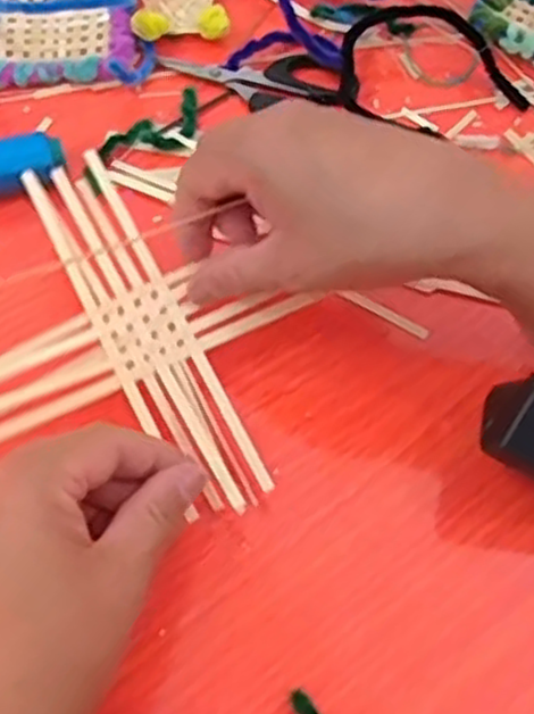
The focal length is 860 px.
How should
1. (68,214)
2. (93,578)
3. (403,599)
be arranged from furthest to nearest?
1. (68,214)
2. (403,599)
3. (93,578)

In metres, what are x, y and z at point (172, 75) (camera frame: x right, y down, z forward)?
(-0.053, -0.158, 0.466)

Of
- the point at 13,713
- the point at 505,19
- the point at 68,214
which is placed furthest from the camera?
the point at 505,19

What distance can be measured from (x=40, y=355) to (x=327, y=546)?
0.458 ft

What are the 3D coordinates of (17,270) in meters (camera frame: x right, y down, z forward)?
(-0.119, -0.043, 0.409)

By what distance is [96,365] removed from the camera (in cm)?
35.6

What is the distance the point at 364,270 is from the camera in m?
0.317

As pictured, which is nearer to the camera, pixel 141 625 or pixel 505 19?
pixel 141 625

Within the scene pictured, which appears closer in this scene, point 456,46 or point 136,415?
point 136,415

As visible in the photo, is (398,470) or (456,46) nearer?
(398,470)

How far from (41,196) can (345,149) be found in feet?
0.481

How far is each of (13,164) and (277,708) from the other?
267mm

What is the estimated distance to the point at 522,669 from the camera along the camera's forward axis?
1.087 ft

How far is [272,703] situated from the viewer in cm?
32.4

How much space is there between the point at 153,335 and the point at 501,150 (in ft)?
0.708

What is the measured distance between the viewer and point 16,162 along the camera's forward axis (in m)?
0.409

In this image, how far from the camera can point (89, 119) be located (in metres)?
0.459

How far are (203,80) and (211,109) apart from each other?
0.057 ft

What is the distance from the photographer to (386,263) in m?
0.313

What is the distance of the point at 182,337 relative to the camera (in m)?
0.362

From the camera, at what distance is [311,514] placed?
353 millimetres

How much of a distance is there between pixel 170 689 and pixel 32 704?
91 mm

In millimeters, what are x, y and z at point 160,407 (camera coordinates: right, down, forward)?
(-43, 19, 353)
